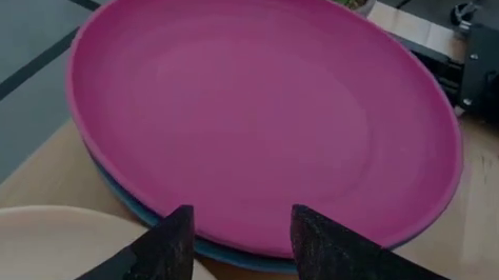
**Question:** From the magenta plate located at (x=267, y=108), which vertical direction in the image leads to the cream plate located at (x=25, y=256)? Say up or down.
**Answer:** down

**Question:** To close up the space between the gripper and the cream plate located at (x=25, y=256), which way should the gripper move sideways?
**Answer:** left

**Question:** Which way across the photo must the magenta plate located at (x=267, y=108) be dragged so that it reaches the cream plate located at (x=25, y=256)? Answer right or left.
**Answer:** left

